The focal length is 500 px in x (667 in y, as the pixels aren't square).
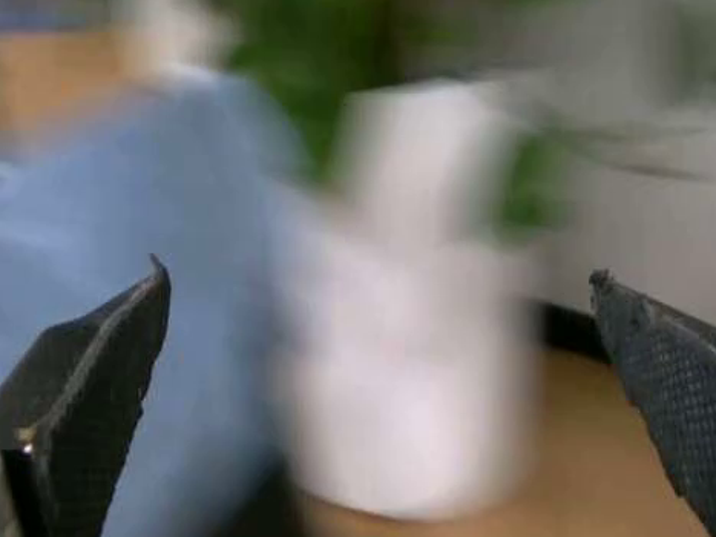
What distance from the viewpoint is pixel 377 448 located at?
651 millimetres

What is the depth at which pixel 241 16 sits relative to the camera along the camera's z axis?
0.488m

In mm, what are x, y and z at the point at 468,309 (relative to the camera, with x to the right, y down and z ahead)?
(136, 38, 620)

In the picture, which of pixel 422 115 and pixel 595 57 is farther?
pixel 595 57

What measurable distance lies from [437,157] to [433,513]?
351 mm

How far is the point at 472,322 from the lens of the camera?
628 mm

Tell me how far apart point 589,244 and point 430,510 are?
0.483 meters

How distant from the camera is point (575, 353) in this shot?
944 millimetres

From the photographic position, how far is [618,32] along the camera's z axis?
2.640 ft

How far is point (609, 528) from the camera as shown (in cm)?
62.2

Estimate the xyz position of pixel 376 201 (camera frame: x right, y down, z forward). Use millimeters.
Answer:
(21, -56, 562)

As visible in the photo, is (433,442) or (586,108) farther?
(586,108)

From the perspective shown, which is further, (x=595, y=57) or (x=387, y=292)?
(x=595, y=57)

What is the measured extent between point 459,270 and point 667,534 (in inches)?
13.45

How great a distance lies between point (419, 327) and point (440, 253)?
0.235 ft

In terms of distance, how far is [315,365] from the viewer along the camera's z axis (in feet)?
2.215

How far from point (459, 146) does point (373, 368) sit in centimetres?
22.5

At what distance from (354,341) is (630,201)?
0.522 m

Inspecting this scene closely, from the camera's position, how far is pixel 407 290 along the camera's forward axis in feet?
1.939

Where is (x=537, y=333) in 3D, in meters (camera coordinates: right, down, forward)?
(0.352, 0.096, 0.991)

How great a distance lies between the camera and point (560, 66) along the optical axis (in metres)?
0.885
